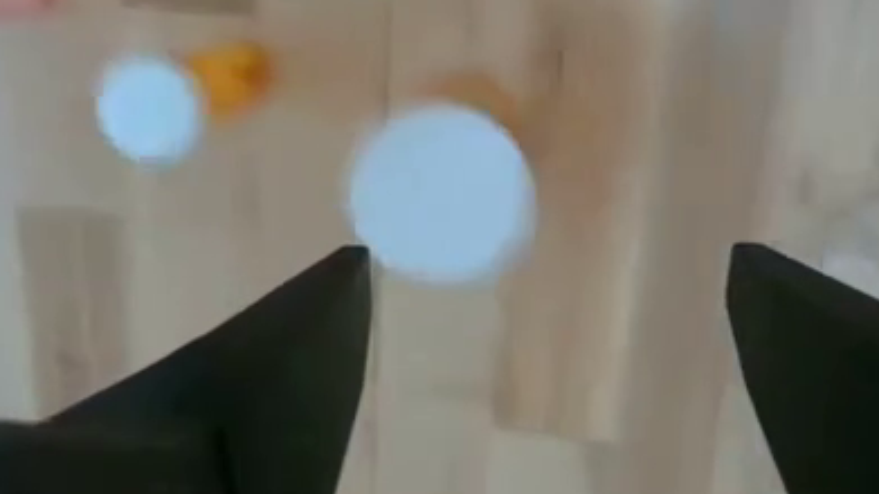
Looking at the picture, what's the actual width of the white cap at pixel column 441, row 185? Use inches. Digits only.
Answer:
1.8
What distance separates the white cap at pixel column 441, row 185 from the camera? Use inches. Digits only.
Answer:
7.0
